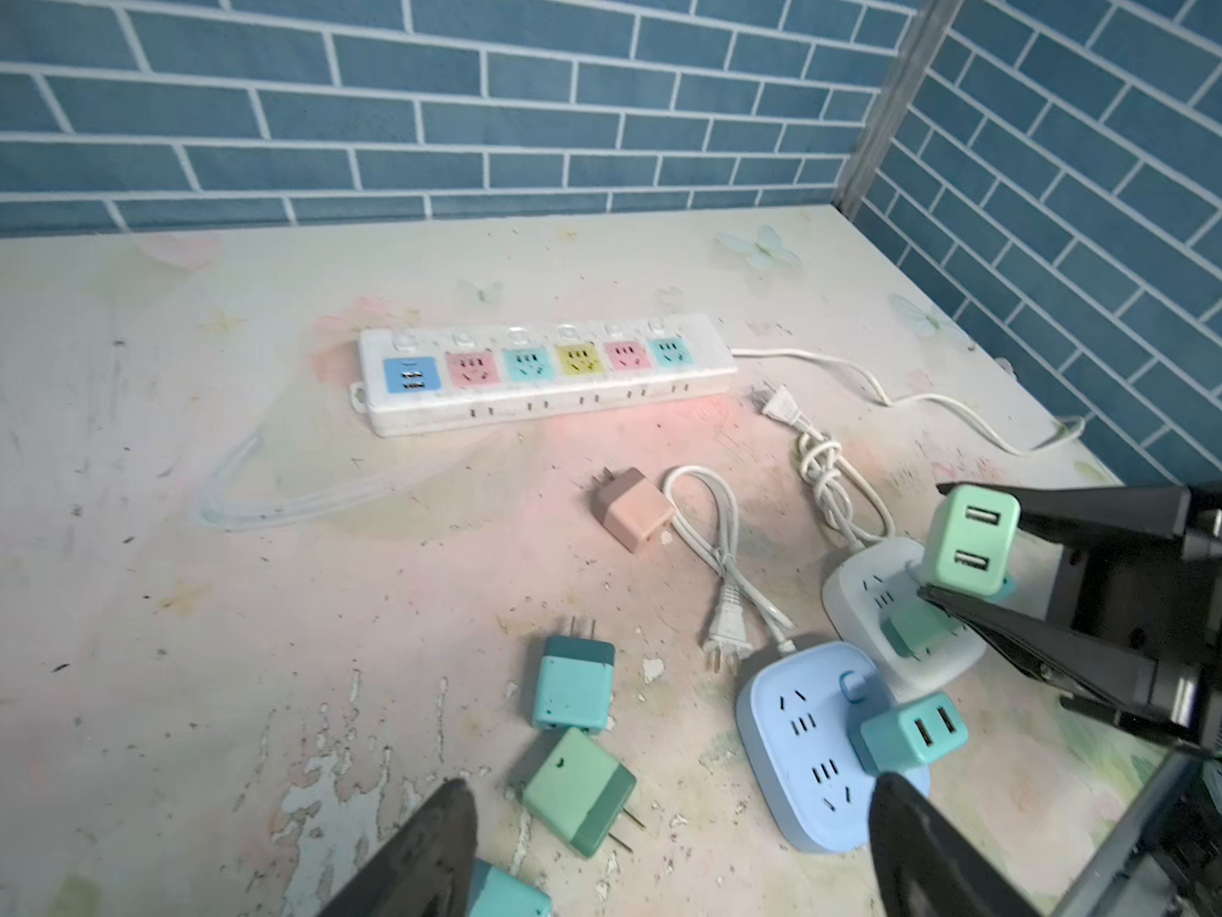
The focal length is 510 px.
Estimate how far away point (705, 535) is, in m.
0.391
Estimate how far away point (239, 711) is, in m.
0.260
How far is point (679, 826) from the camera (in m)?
0.281
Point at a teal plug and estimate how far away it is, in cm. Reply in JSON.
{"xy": [920, 730], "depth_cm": 27.0}
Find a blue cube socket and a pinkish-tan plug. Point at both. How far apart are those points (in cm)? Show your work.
Blue cube socket: pixel (574, 682), depth: about 28.3 cm
Pinkish-tan plug: pixel (630, 507), depth: about 35.4 cm
Offset across the image: about 9.0 cm
Depth offset = 35.4 - 28.3 = 7.1 cm
Straight-line distance = sqrt(offset across the image^2 + depth offset^2) = sqrt(9.0^2 + 7.1^2) = 11.5 cm
